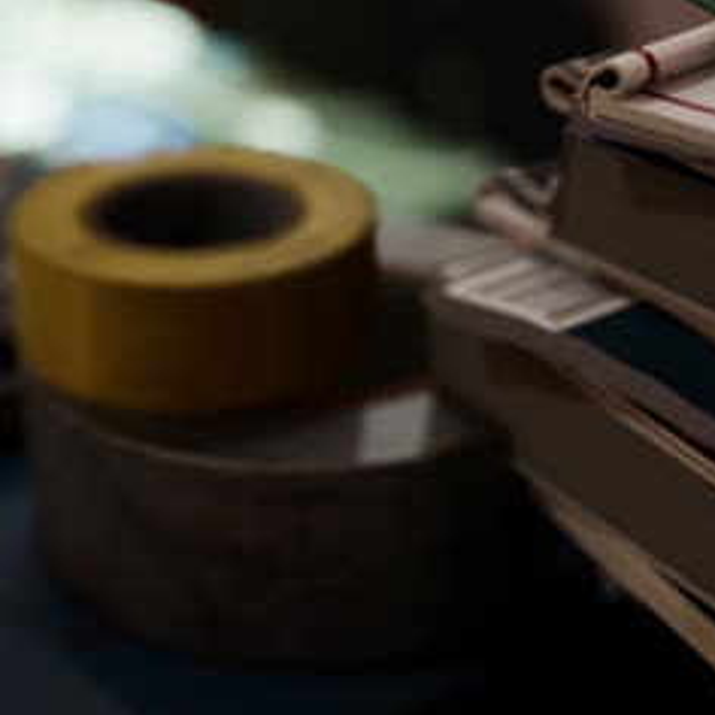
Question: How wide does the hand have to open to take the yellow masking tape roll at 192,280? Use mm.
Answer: 110 mm.

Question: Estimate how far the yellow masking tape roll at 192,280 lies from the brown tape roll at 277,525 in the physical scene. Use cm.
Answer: 7.9 cm.

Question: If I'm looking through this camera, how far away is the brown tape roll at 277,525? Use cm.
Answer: 88.2 cm.

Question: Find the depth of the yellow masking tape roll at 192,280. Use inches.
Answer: 34.6 in.

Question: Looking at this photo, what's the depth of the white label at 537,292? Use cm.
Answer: 87.6 cm.

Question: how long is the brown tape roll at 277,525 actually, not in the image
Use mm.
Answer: 144 mm.

